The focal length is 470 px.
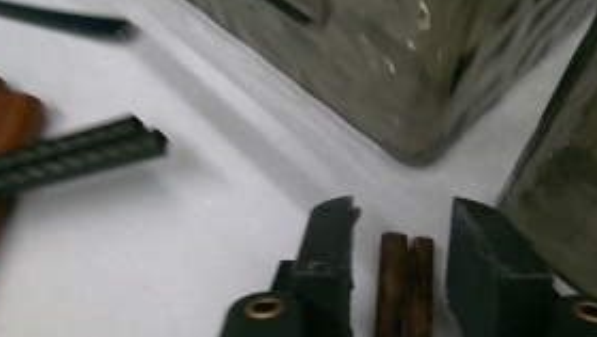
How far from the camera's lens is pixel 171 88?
0.161 m

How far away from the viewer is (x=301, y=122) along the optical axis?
14.6cm

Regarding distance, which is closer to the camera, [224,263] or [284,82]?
[224,263]

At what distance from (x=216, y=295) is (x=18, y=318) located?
5.1cm

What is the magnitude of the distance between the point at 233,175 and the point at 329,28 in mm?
50

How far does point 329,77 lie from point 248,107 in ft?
0.101

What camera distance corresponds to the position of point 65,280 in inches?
5.06

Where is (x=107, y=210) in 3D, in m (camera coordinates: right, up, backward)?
(-0.054, -0.012, -0.139)

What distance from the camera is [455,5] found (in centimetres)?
8.8

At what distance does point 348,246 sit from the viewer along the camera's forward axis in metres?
0.076

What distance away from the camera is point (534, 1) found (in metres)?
0.109

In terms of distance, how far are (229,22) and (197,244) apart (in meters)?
0.079

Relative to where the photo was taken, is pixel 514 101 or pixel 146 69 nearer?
pixel 514 101

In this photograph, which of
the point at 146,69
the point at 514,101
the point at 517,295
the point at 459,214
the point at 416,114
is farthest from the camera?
the point at 146,69

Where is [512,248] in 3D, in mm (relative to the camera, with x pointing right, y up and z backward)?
(35, -13, -71)

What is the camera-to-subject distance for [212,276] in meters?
0.123

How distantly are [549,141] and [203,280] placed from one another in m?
0.089

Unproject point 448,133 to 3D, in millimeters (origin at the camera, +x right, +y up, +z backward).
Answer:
(42, 10, -127)

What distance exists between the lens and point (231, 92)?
15.6 cm

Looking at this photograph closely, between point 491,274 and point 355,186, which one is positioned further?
point 355,186

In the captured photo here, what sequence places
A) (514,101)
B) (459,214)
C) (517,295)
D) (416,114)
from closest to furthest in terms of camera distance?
(517,295) < (459,214) < (416,114) < (514,101)

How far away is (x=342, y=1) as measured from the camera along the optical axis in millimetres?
108
